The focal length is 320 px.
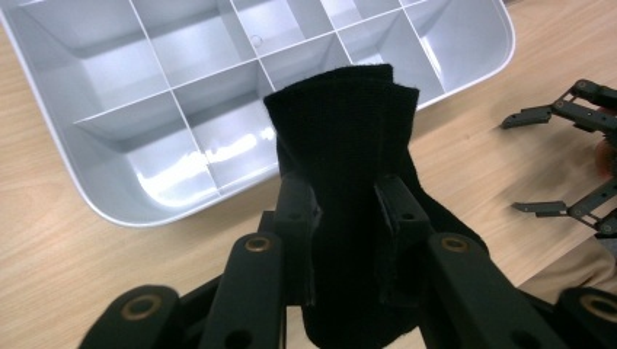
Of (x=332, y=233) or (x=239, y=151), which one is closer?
(x=332, y=233)

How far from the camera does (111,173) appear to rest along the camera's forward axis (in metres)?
0.21

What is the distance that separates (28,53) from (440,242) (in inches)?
8.90

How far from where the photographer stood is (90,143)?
7.79 inches

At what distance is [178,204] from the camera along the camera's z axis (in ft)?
0.79

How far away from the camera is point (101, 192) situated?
18.0 cm

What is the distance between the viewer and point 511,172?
314mm

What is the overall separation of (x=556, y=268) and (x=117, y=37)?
52.9 cm

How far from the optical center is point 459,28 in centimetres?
27.4

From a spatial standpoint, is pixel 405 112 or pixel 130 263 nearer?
pixel 405 112

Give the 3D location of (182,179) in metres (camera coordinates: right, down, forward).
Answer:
(-0.097, 0.004, 0.245)

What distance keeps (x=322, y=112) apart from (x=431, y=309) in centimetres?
5.6

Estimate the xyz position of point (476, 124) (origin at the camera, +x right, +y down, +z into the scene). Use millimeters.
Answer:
(169, -49, 312)

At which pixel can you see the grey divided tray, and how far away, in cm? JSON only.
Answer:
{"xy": [109, 208], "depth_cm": 17.6}

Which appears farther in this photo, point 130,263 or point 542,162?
point 542,162

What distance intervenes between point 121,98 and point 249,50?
0.11m

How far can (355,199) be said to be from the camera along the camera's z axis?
0.09m

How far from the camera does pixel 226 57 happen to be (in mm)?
267

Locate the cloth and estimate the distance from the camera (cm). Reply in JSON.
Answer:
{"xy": [342, 146], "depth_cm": 9.1}
